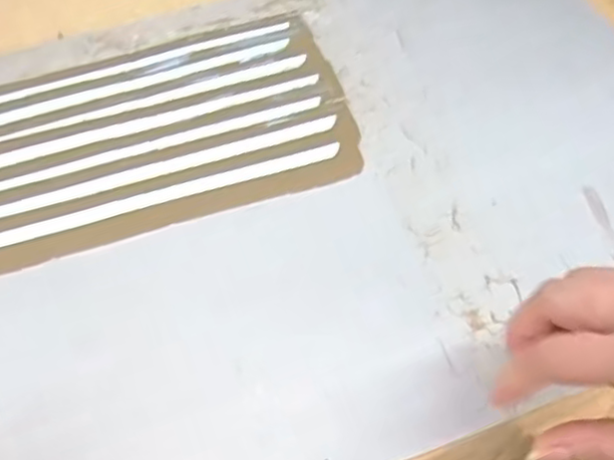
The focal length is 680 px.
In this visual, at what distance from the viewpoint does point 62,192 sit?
0.433m

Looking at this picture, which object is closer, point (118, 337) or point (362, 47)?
point (118, 337)

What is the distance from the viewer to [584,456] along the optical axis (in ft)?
0.941

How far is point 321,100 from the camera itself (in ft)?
1.554

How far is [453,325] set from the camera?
39.5cm

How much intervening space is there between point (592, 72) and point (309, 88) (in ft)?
0.657

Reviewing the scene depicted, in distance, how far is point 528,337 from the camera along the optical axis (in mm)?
302

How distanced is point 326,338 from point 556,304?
137 mm

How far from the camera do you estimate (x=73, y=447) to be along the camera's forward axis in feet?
1.131

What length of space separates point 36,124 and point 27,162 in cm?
3.2

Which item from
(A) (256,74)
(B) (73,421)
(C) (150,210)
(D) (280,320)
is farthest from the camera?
(A) (256,74)

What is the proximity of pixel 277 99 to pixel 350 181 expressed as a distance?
0.277 ft

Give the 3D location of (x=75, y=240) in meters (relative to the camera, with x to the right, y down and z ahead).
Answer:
(-0.144, 0.006, 0.416)

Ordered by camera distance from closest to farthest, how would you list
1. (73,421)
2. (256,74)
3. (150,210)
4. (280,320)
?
(73,421), (280,320), (150,210), (256,74)

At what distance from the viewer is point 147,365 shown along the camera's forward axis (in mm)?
373

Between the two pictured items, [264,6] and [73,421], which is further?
[264,6]

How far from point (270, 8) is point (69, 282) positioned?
0.854 ft

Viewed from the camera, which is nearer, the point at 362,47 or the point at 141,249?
the point at 141,249

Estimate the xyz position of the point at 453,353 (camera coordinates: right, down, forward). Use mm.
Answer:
(81, 69, 386)

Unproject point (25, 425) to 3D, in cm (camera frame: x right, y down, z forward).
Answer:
(-14.9, 10.4, 35.4)

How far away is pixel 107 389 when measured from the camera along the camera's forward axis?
0.364 meters

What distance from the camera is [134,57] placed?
49.0 cm

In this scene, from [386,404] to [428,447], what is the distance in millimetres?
30
